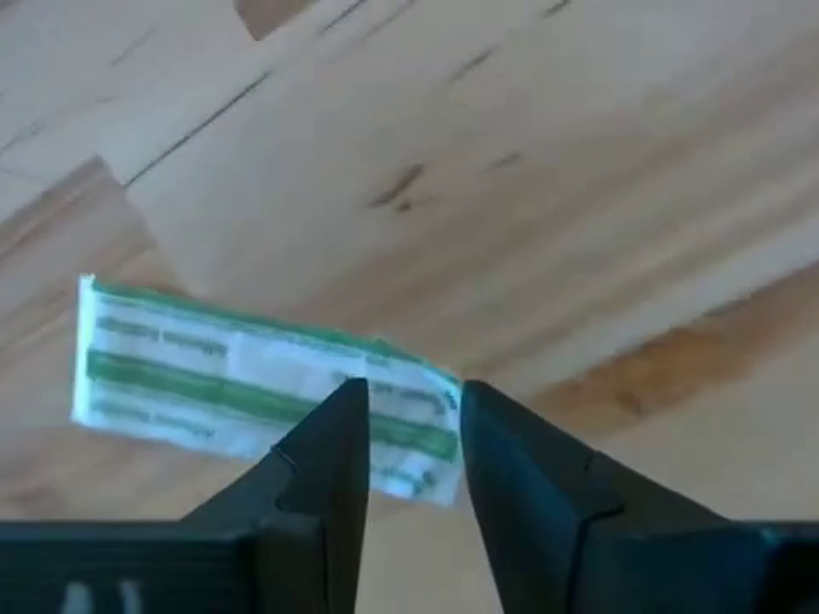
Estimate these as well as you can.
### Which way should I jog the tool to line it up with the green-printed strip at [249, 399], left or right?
Left, judging by the image.

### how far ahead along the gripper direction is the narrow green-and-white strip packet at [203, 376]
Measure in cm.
About 1.1 centimetres, forward only.

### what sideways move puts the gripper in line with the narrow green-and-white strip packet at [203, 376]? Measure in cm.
4.6 centimetres to the left, approximately.

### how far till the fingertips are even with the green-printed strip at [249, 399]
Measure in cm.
Around 0.9 centimetres to go.

